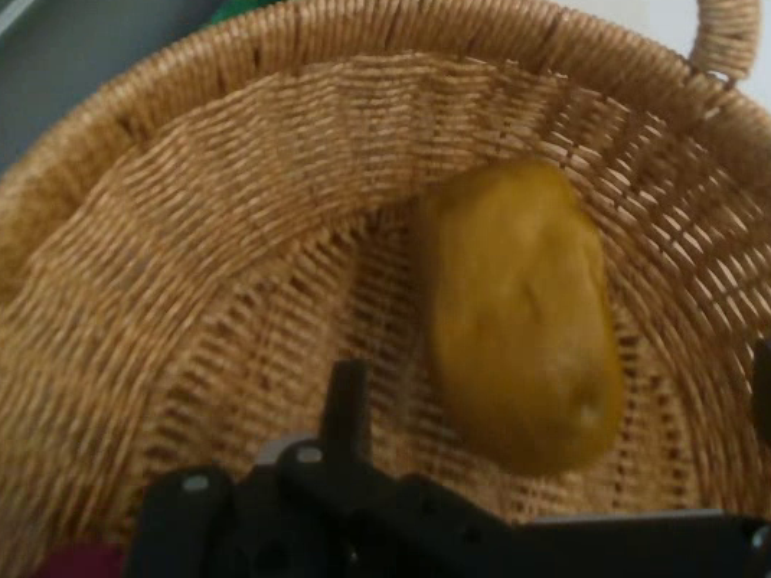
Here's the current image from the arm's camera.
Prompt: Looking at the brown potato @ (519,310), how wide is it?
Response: 0.055 meters.

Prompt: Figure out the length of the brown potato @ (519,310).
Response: 0.097 meters.

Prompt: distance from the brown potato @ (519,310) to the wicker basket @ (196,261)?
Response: 0.102 meters.

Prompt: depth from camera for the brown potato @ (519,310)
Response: 0.252 meters.

